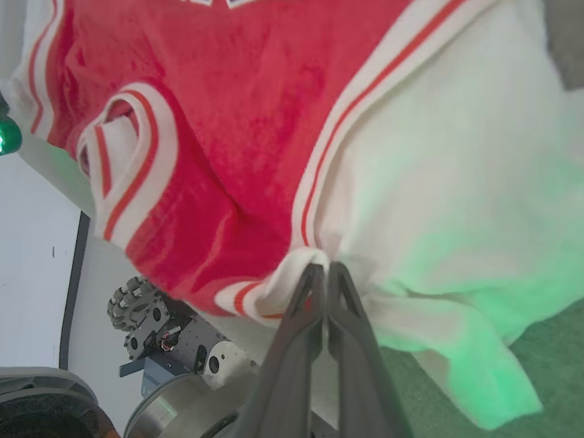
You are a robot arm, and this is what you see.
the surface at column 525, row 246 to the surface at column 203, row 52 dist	15.5 centimetres
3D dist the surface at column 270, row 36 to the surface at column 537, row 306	13.9 centimetres
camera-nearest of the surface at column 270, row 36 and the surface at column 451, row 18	the surface at column 451, row 18
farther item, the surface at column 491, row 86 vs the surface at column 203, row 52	the surface at column 203, row 52
